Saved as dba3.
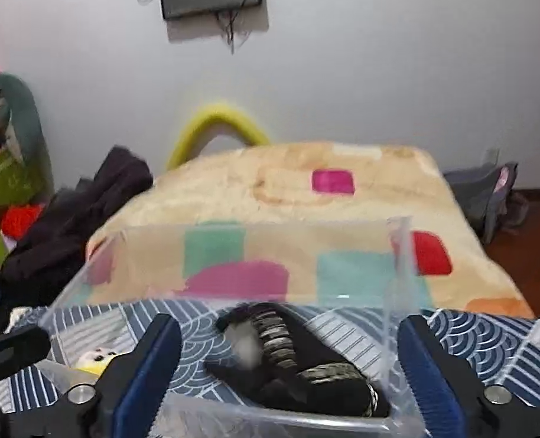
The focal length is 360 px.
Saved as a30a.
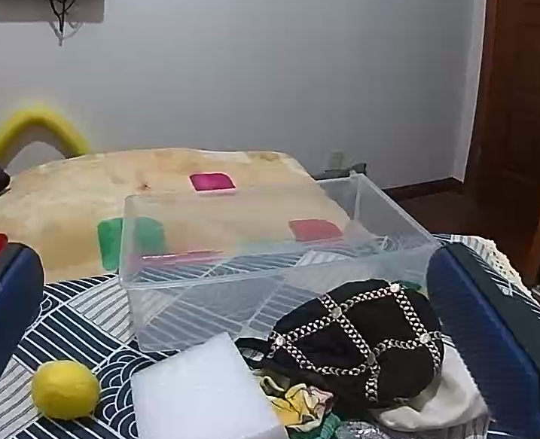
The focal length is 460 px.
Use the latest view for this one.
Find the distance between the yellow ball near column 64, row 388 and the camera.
276 millimeters
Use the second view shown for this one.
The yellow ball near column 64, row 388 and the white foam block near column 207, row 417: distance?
105 millimeters
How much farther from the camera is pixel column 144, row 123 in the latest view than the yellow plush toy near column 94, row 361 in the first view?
1405 millimeters
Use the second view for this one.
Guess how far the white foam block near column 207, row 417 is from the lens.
245 millimeters
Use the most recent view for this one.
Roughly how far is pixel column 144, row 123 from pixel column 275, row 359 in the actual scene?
1460 millimeters
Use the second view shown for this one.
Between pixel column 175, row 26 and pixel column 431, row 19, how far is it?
1245 millimeters
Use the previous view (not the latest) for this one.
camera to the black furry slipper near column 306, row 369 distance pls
188 millimeters
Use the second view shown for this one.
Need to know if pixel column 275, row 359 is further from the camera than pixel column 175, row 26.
no
